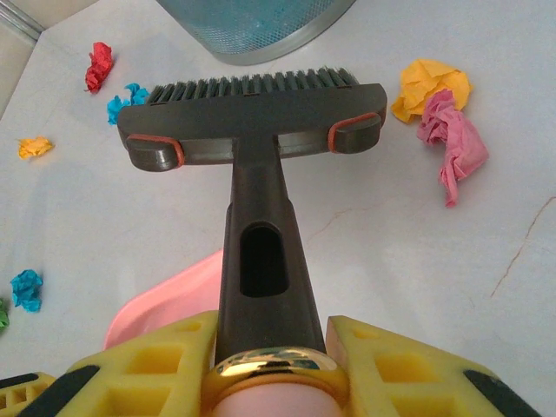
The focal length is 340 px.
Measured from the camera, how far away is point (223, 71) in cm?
36.3

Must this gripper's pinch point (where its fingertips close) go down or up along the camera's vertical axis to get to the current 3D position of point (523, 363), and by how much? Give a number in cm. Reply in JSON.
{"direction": "down", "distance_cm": 4.1}

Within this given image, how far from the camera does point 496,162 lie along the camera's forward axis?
7.93 inches

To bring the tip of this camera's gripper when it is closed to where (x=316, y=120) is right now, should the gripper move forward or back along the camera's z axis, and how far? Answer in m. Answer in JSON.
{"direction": "forward", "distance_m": 0.061}

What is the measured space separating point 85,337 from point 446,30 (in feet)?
1.323

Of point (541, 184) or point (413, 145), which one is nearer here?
point (541, 184)

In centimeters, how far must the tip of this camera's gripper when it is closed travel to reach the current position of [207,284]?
18.8

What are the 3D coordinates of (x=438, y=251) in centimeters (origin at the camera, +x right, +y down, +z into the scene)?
(9.5, 2.5, 20.0)

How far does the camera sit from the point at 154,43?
463 mm

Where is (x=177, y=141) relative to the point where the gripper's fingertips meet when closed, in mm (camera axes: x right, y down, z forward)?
(-45, -64, 58)

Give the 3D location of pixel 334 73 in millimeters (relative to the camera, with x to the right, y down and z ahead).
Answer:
(34, -79, 199)

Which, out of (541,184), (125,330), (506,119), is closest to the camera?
(541,184)

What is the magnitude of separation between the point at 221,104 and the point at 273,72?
0.171m

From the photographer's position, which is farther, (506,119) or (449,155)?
(506,119)

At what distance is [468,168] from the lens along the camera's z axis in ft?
0.633

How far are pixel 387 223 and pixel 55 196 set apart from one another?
16.70 inches

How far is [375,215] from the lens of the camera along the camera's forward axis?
22.6 cm

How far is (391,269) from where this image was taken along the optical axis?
0.686 feet

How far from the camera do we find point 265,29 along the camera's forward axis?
303 millimetres

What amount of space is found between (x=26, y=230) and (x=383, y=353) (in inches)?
20.28

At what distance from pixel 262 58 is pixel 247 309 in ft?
1.014

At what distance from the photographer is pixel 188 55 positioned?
0.408 m

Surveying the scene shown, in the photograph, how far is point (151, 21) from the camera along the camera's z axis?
1.609 ft

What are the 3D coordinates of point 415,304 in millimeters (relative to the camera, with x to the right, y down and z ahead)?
(80, 55, 195)

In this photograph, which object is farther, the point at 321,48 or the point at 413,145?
the point at 321,48

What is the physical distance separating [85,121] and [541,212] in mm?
521

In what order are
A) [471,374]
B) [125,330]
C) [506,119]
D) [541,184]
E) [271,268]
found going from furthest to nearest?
1. [125,330]
2. [506,119]
3. [541,184]
4. [271,268]
5. [471,374]
